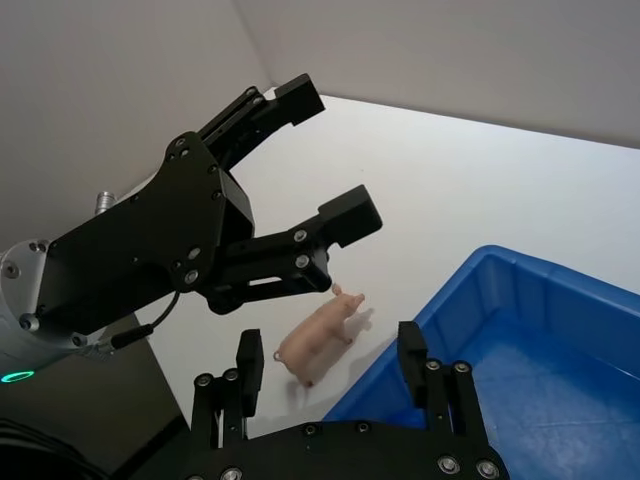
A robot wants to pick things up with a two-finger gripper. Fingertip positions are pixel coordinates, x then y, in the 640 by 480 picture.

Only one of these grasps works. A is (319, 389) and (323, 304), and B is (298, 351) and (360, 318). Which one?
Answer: A

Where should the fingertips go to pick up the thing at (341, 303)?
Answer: [[318, 304], [373, 336]]

